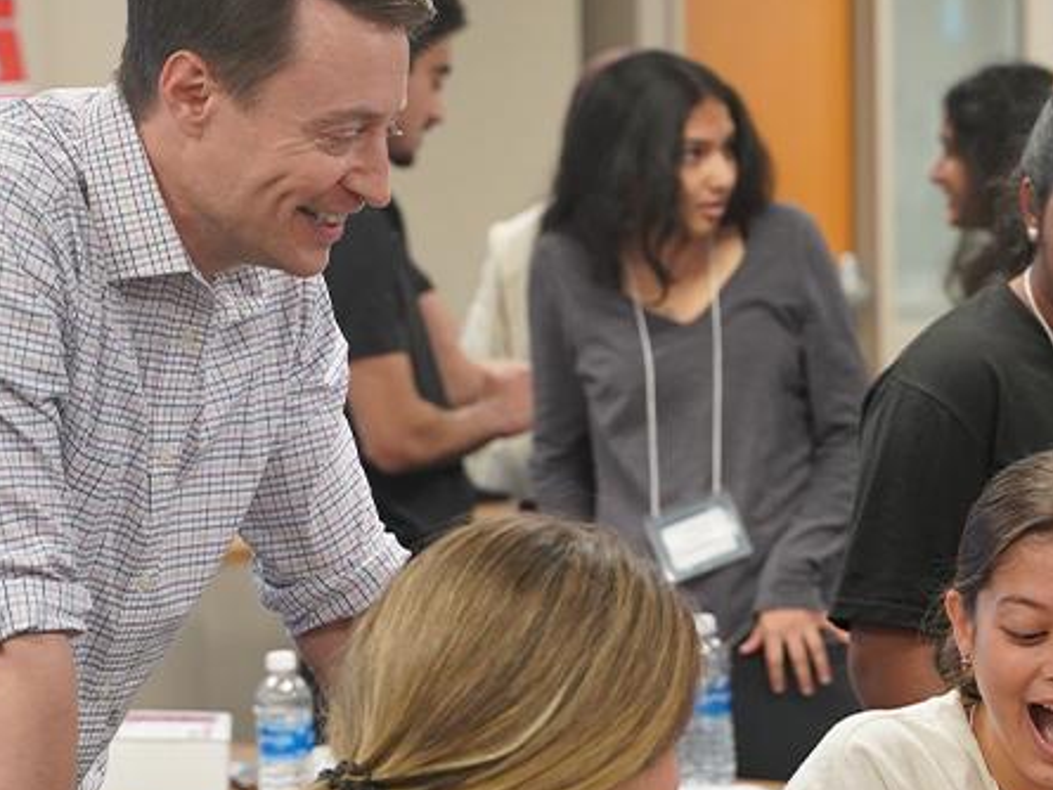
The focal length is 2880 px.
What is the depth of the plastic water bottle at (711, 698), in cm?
449.2
